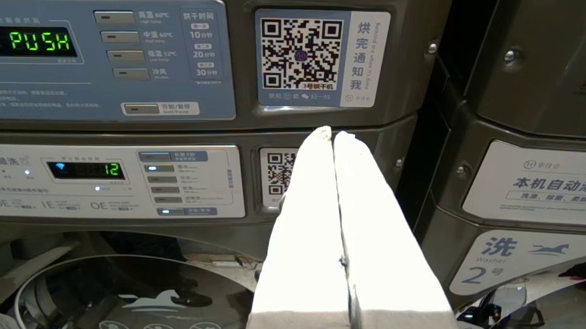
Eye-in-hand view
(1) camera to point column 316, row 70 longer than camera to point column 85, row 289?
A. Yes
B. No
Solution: B. No
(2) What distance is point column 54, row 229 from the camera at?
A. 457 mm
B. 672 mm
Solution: A. 457 mm
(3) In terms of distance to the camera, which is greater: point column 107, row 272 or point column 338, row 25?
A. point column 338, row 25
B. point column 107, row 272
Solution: B. point column 107, row 272
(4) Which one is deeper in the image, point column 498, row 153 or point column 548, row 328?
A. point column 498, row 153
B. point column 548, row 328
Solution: B. point column 548, row 328
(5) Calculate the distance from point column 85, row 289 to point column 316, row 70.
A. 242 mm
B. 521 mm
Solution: B. 521 mm
